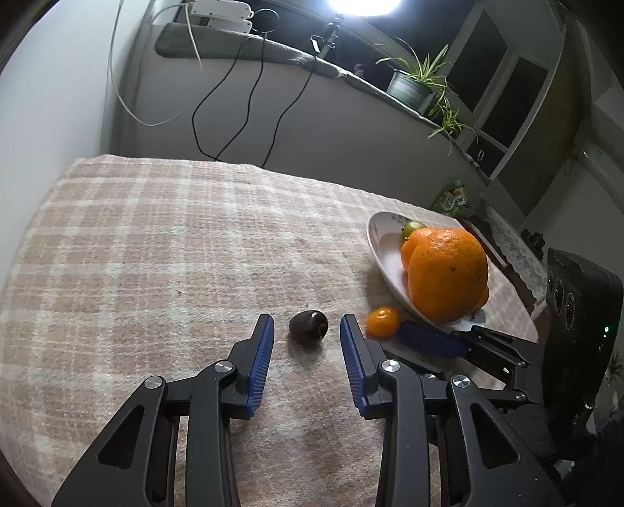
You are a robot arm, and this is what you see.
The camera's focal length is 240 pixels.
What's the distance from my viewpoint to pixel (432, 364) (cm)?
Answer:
Pixel (432, 364) sits about 17.5 cm away.
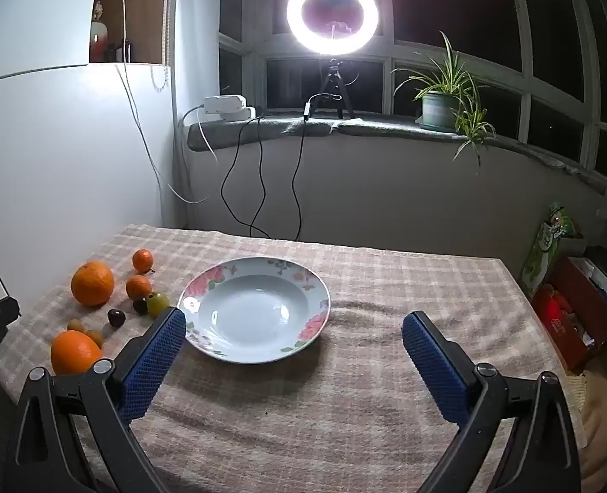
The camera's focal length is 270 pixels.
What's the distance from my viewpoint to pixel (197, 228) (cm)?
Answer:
Pixel (197, 228) sits about 82.8 cm away.
